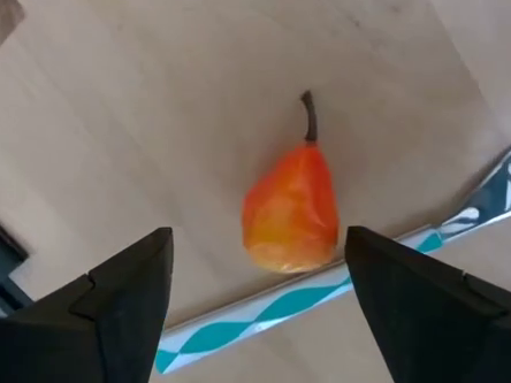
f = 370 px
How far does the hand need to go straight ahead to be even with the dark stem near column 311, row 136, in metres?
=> 0.019 metres.
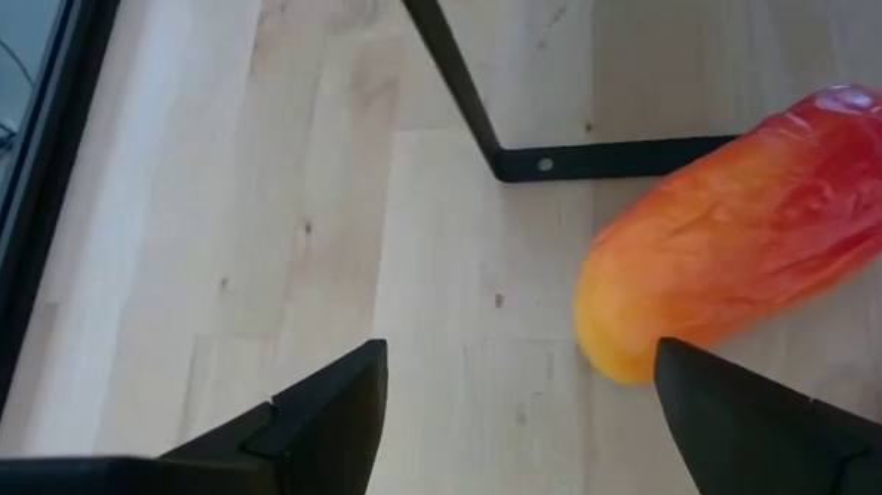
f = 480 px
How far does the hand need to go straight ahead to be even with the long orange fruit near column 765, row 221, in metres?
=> 0.040 metres.
